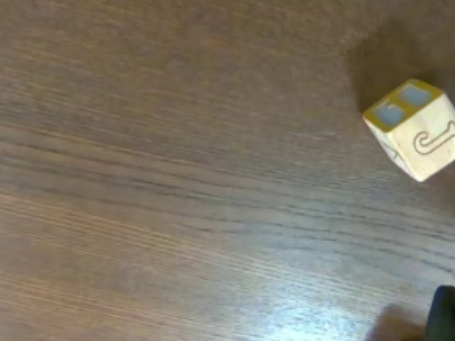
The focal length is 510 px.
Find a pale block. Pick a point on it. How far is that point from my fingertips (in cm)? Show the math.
Where the fingertips would meet: pixel (177, 318), depth ≈ 9.5 cm
Pale block: pixel (416, 124), depth ≈ 21.7 cm
Forward = object depth − fingertip depth = 21.7 − 9.5 = 12.2 cm
Right of the fingertips ≈ 10.2 cm
Down from the fingertips ≈ -4.0 cm
Distance = √(forward² + right² + down²) = √(12.2² + 10.2² + (-4.0)²) = 16.4 cm
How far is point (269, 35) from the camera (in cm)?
23.3
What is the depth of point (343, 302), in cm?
28.2
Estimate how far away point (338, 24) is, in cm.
23.3
